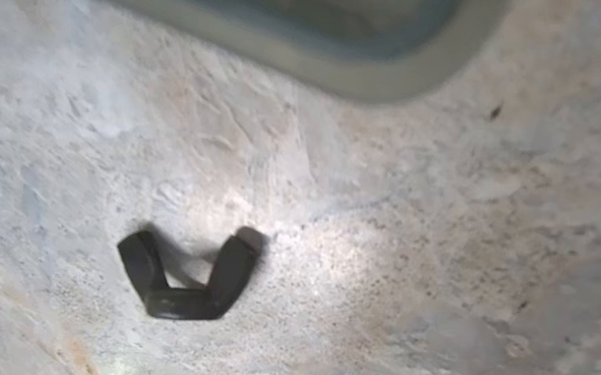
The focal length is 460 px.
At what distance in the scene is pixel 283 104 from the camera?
99mm

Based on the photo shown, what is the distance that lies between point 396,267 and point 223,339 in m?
0.054

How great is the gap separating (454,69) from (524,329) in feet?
0.168

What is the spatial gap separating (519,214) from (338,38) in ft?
0.150

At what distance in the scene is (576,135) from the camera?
0.078 m

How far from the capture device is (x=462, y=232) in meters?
0.090

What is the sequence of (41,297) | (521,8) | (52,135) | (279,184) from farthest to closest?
(41,297), (52,135), (279,184), (521,8)

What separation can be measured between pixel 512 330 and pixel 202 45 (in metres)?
0.085

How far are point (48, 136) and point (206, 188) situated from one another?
0.043 meters

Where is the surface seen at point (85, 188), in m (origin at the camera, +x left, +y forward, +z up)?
(0.053, 0.126, -0.002)

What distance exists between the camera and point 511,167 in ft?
0.273

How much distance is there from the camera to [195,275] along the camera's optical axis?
4.72 inches

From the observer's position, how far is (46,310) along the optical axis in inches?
5.75

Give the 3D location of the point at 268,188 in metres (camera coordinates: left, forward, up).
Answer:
(0.007, 0.105, -0.001)

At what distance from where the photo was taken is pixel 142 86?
111mm

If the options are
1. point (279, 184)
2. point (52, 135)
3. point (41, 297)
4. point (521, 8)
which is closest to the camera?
point (521, 8)

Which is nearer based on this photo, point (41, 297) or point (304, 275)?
point (304, 275)

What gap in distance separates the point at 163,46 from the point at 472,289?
0.261ft

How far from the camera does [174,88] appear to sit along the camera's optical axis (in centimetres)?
10.8

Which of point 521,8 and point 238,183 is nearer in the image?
point 521,8

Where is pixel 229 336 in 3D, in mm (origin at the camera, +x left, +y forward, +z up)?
(19, 121, -38)

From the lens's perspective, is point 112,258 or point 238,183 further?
point 112,258

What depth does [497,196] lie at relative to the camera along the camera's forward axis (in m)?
0.085
